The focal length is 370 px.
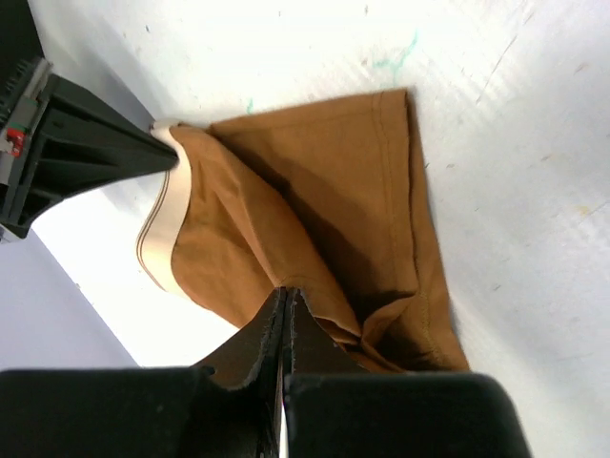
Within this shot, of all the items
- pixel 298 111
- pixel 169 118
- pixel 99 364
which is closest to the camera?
pixel 298 111

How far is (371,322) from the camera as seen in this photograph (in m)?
0.207

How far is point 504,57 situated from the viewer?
0.136m

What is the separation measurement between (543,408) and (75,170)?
0.310m

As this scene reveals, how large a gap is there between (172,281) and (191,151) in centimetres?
9.2

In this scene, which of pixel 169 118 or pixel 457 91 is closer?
pixel 457 91

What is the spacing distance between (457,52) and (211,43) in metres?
0.138

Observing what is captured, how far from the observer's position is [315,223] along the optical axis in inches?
8.46

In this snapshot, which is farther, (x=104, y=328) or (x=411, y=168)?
(x=104, y=328)

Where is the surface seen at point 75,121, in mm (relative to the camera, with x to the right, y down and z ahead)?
(-144, -67, 225)

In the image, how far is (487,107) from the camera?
0.145 m

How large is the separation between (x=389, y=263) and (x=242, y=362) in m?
0.130

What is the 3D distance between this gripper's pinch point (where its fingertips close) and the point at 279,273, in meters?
0.042

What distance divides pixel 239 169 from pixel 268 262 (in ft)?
0.198

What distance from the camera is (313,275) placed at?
19.5cm

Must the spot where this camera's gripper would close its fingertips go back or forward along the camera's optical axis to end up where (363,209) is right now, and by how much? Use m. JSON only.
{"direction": "forward", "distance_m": 0.044}

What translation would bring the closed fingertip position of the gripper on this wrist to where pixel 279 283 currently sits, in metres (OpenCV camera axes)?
(-0.008, 0.002, 0.039)

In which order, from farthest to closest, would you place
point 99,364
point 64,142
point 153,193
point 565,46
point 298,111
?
point 99,364 > point 153,193 > point 64,142 > point 298,111 > point 565,46

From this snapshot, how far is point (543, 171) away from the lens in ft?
0.470

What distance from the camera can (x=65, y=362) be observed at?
1.672 feet

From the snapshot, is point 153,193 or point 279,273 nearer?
point 279,273

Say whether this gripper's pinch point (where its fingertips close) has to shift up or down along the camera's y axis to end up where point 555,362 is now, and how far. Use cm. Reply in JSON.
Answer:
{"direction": "down", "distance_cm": 3.7}

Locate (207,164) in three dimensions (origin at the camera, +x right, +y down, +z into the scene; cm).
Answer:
(-6.6, -4.3, 23.7)

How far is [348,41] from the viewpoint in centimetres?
16.6

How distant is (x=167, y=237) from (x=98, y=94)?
14.1cm

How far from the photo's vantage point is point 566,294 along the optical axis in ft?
0.516

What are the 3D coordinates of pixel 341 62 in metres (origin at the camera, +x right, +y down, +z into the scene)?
(0.014, -0.079, 0.172)
